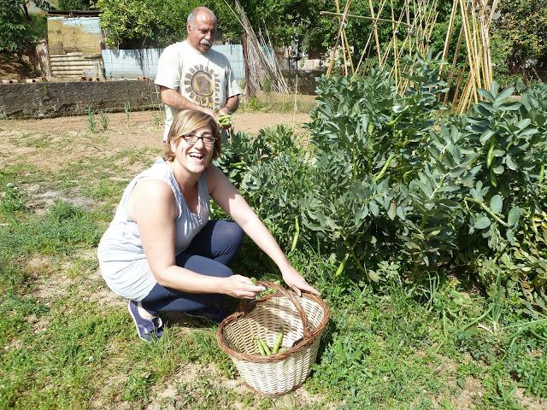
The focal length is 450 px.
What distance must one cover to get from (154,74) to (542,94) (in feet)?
47.0

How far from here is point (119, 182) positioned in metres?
4.78

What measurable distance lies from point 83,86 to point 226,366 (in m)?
8.38

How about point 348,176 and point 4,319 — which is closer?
point 348,176

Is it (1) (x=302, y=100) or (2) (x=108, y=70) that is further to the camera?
(2) (x=108, y=70)

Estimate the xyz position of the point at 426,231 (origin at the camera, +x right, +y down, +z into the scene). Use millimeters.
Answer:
(672, 118, 1961)

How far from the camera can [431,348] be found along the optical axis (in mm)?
2117

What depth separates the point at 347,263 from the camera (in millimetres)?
2395

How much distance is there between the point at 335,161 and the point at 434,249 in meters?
0.60

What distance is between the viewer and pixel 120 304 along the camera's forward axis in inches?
104

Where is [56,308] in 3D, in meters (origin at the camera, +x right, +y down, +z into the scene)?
(-1.25, 0.60, 2.59)

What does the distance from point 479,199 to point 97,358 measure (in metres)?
1.91

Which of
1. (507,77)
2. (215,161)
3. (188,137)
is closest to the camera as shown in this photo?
(188,137)

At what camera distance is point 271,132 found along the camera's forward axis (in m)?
2.87

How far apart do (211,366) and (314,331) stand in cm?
61

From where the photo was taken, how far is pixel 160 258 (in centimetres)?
190

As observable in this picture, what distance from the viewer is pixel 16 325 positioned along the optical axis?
2418mm

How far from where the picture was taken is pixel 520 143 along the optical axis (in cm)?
183

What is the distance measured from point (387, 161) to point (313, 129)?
0.57m

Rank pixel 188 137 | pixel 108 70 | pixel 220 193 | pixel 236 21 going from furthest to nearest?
1. pixel 108 70
2. pixel 236 21
3. pixel 220 193
4. pixel 188 137

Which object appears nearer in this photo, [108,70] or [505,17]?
[505,17]

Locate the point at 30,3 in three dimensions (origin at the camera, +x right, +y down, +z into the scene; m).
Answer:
(-13.45, -11.13, 24.75)

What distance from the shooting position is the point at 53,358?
2170 millimetres
